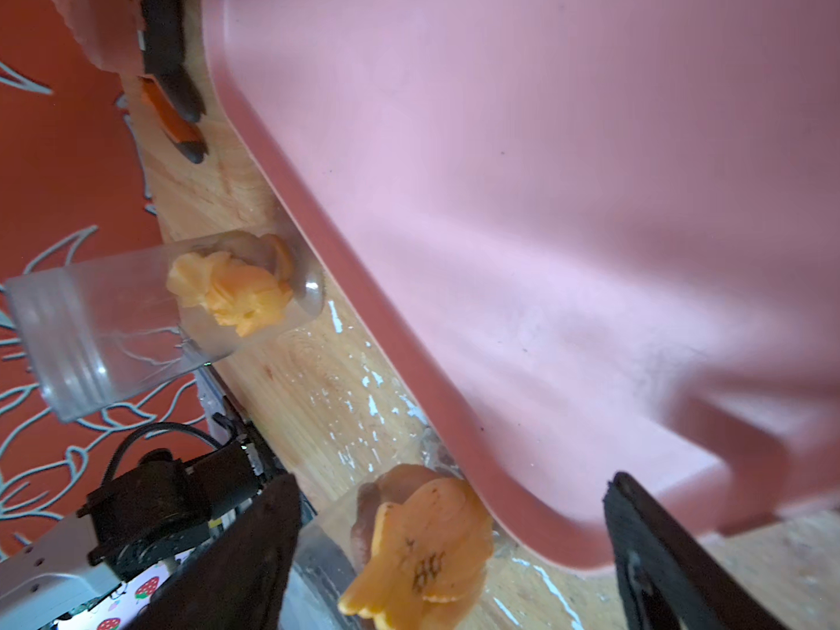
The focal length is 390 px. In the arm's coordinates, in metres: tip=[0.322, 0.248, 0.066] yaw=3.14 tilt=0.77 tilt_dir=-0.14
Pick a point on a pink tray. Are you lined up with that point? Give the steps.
Pink tray: pixel (645, 172)
Where the gripper would land if lowered straight down: (558, 400)
Gap right in the picture ≈ 0.017 m
Gap up in the picture ≈ 0.070 m
Picture right, in the arm's axes = (cos(yaw), sin(yaw)) = (cos(3.14), sin(3.14)) = (-1.000, 0.002)
Picture up, in the arm's axes = (-sin(yaw), cos(yaw)) = (-0.002, -1.000)
Move = gap right · picture right + gap up · picture up = 0.017 · (-1.000, 0.002) + 0.070 · (-0.002, -1.000) = (-0.017, -0.070) m
Goal = tip + move = (0.322, 0.248) + (-0.017, -0.070) = (0.305, 0.178) m
Distance to move = √((-0.017)² + (-0.070)²) = 0.072 m
Lined up (within 0.02 m)? 0.072 ≥ 0.02, so no
